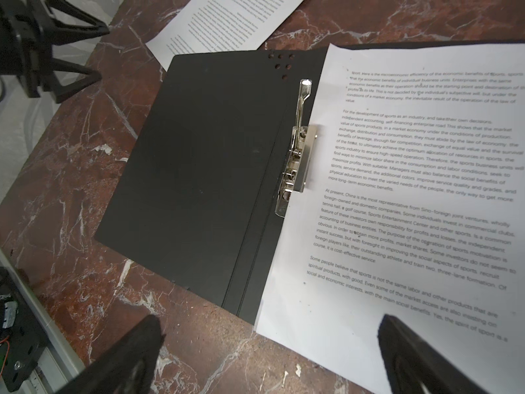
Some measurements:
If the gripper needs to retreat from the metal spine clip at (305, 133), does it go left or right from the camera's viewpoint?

left

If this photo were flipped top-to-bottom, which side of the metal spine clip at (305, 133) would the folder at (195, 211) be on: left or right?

left

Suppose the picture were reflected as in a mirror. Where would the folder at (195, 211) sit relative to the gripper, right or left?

right

